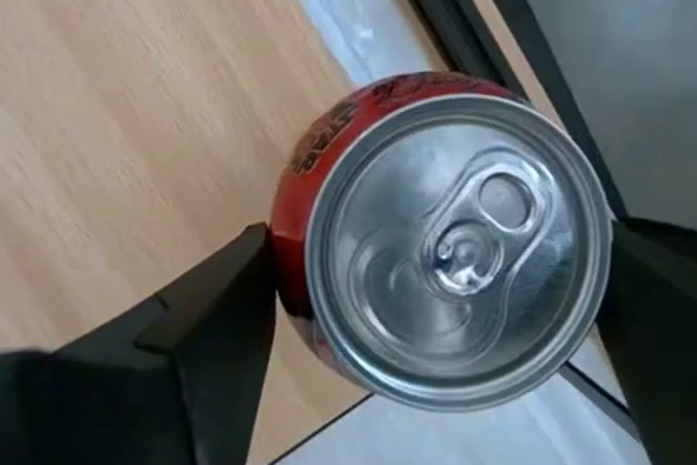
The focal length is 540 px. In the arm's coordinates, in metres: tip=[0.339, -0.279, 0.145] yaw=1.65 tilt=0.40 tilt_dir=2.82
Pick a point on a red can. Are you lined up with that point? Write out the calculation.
Red can: pixel (446, 264)
Where the gripper would land: (436, 261)
Error right in the image ≈ -0.002 m
Error up in the image ≈ 0.001 m
Image right, in the arm's axes = (cos(yaw), sin(yaw)) = (cos(1.65), sin(1.65)) = (-0.079, 0.997)
Image up, in the arm's axes = (-sin(yaw), cos(yaw)) = (-0.997, -0.079)
Move = error right × image right + error up × image up = -0.002 × (-0.079, 0.997) + 0.001 × (-0.997, -0.079) = (-0.001, -0.002) m
Goal = tip + move = (0.339, -0.279) + (-0.001, -0.002) = (0.338, -0.281) m
Length of the move = √((-0.001)² + (-0.002)²) = 0.002 m
Lined up (within 0.02 m)? 0.002 < 0.02, so yes
